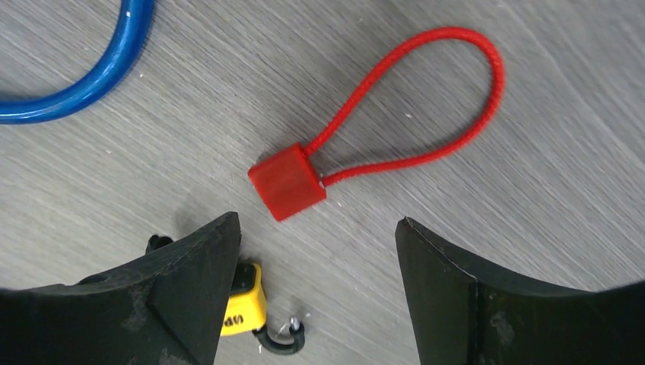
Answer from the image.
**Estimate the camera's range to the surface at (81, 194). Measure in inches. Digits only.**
7.8

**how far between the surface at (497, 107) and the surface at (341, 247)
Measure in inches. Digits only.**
4.8

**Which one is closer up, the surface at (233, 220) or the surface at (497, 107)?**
surface at (233, 220)

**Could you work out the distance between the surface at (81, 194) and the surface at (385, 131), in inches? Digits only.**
7.3

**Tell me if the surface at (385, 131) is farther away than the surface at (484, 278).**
Yes.

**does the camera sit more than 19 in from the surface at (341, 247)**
No.

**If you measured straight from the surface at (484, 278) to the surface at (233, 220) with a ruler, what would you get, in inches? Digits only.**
3.9

